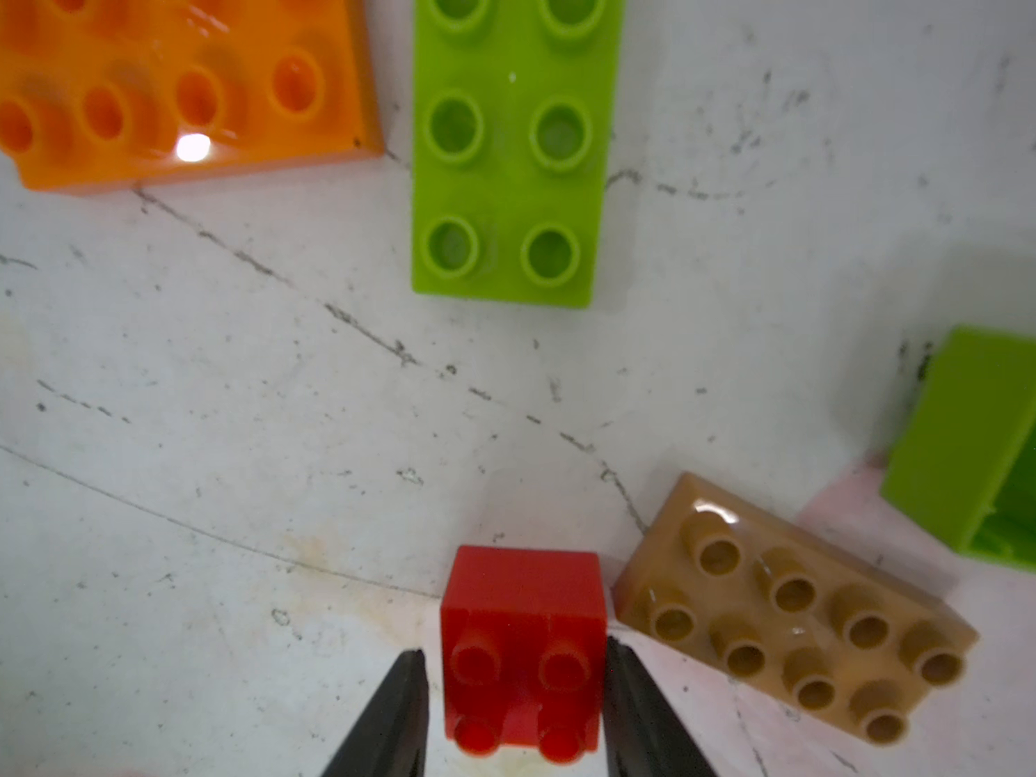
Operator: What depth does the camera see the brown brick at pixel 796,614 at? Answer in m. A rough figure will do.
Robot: Roughly 0.09 m
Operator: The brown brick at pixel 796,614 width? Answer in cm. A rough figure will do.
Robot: Roughly 3 cm
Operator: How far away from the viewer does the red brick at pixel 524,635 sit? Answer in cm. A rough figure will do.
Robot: Roughly 9 cm
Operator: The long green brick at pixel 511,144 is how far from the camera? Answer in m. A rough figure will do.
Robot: Roughly 0.07 m
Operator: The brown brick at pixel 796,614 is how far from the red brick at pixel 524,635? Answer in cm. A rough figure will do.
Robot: Roughly 5 cm
